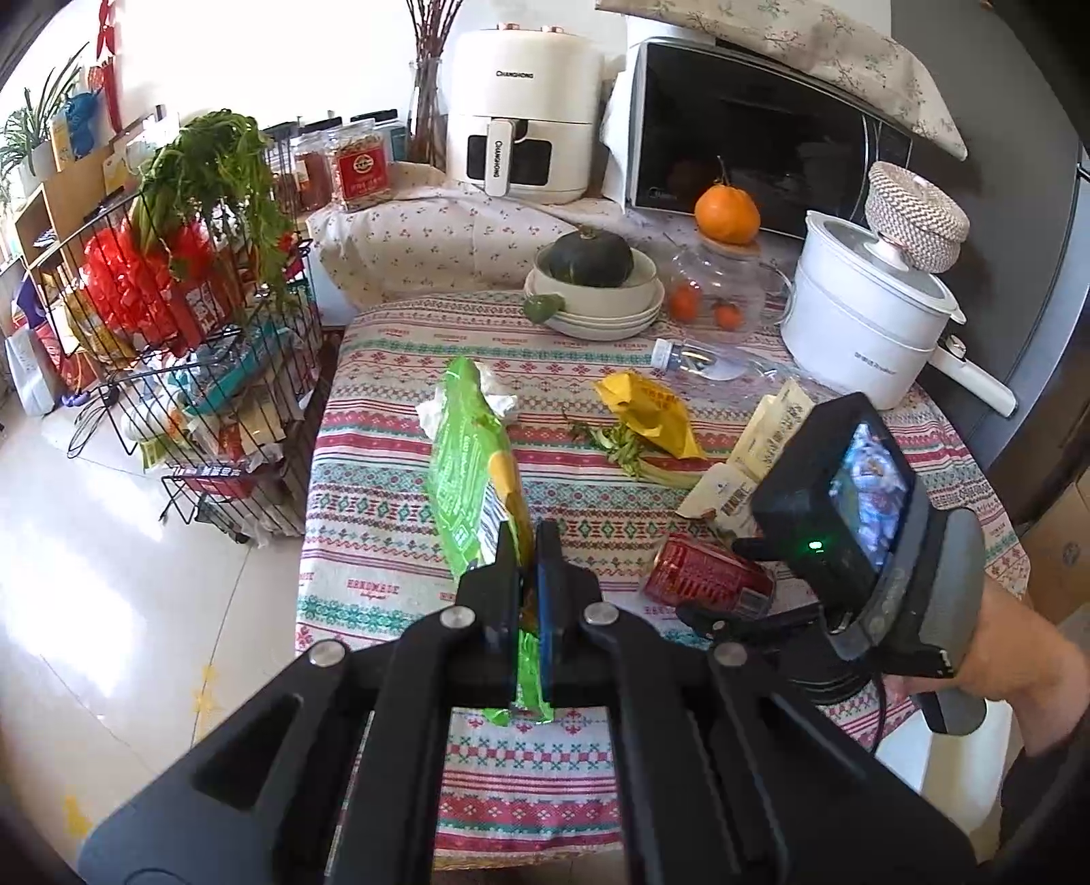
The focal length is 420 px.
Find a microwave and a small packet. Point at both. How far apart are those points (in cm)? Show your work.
Microwave: at (713, 111), depth: about 36.8 cm
Small packet: at (641, 404), depth: about 31.7 cm
Difference in the image plane: about 39.8 cm
Depth difference = 36.8 - 31.7 = 5.1 cm
Distance = sqrt(difference in the image plane^2 + depth difference^2) = sqrt(39.8^2 + 5.1^2) = 40.1 cm
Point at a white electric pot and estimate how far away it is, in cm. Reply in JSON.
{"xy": [864, 320], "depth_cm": 33.2}
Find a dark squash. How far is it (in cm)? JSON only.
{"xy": [588, 256], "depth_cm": 43.9}
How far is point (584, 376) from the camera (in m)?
0.432
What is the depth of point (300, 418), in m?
0.514
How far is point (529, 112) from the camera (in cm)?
46.3
